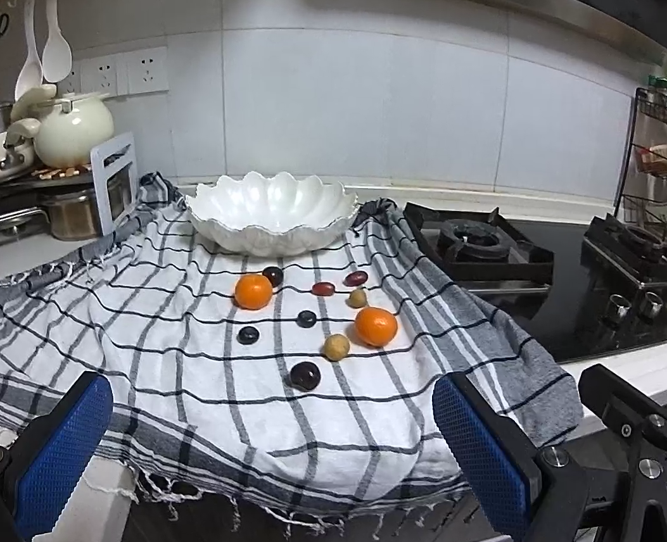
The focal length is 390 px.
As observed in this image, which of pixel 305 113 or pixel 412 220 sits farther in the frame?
pixel 305 113

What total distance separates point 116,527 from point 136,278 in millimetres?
360

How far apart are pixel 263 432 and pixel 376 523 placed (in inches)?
9.65

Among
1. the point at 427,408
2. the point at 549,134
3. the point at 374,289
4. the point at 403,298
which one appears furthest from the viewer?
the point at 549,134

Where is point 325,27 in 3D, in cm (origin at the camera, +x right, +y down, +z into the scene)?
(0.2, -45.7, 63.2)

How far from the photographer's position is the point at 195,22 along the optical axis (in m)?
0.59

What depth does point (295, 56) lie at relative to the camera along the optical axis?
0.65 metres

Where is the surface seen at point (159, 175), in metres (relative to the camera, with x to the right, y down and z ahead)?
(-0.336, -0.189, 0.690)

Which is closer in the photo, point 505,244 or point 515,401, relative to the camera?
point 515,401

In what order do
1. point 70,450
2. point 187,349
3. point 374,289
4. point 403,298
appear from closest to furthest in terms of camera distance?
point 70,450
point 187,349
point 403,298
point 374,289

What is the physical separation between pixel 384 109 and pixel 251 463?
0.67 metres

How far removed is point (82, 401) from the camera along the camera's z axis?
0.08m

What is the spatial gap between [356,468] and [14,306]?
47.3 cm

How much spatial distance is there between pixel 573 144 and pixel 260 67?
75.7 cm

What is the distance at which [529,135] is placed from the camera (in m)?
0.78

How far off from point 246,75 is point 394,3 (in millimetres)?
328

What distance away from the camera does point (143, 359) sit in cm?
36.1

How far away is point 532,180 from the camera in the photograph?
32.90 inches

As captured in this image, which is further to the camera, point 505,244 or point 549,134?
point 549,134

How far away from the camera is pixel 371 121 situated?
73.5 centimetres

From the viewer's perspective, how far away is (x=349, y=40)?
0.65 m

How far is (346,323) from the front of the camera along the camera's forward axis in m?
0.45

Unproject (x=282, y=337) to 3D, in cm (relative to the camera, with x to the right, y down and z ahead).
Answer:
(-5.5, 7.3, 42.0)
